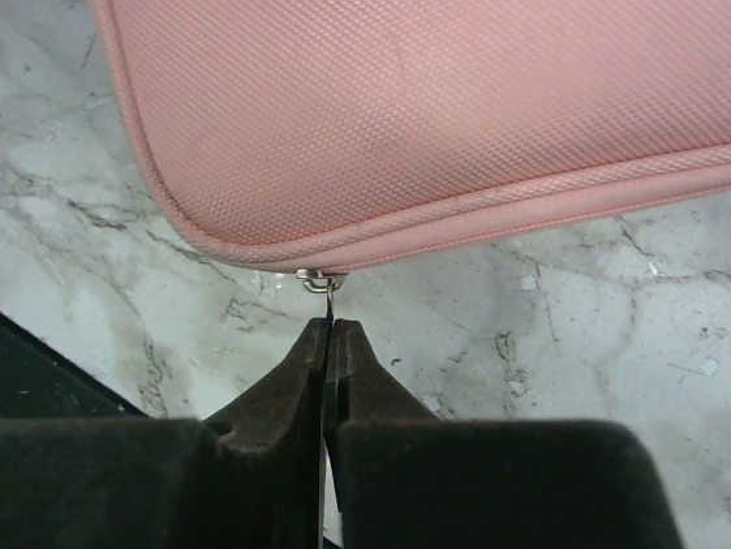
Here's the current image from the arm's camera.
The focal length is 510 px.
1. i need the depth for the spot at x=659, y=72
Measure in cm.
Estimated at 11.4 cm.
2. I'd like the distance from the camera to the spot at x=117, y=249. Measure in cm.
23.5 cm or so.
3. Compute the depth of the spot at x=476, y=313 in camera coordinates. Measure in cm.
The depth is 22.2 cm.
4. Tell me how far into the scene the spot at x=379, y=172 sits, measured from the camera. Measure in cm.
Roughly 12.3 cm from the viewpoint.
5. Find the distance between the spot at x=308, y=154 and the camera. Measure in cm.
I'd estimate 12.4 cm.
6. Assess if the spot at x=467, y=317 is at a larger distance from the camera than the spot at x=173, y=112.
yes
